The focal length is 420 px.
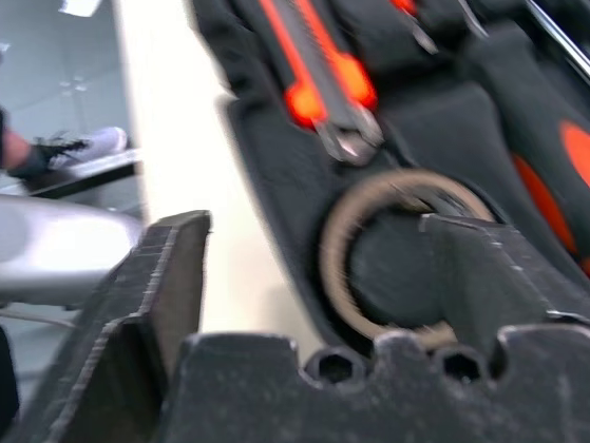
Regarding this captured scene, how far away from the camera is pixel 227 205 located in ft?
0.522

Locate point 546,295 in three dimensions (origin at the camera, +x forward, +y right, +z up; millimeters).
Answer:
(66, 39, -12)

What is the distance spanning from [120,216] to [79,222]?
0.186ft

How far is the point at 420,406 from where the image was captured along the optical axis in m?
0.049

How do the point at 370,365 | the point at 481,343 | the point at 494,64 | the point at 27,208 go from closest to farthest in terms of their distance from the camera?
1. the point at 370,365
2. the point at 481,343
3. the point at 494,64
4. the point at 27,208

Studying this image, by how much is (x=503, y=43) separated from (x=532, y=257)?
0.105 m

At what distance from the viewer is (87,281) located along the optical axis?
352 mm

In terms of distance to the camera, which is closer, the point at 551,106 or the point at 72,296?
the point at 551,106

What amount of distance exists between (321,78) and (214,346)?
0.119 m

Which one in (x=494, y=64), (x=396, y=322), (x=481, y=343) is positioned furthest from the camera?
(x=494, y=64)

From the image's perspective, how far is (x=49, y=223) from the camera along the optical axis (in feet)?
1.125

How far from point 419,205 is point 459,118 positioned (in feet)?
0.111

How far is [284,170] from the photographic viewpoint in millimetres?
137

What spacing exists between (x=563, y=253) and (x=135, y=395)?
115 mm

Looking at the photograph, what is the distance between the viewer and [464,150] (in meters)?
0.133

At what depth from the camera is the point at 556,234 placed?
0.125 m

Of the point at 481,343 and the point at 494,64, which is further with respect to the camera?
the point at 494,64

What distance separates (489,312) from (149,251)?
63 millimetres

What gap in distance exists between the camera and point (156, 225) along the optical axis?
89mm

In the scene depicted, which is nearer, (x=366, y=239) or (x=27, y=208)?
(x=366, y=239)

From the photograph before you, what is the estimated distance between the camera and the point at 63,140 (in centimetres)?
114.8

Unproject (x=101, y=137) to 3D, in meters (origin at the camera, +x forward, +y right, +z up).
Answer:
(1.147, -0.536, 0.233)

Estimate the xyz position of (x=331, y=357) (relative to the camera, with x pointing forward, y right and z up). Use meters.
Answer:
(0.061, 0.005, -0.020)
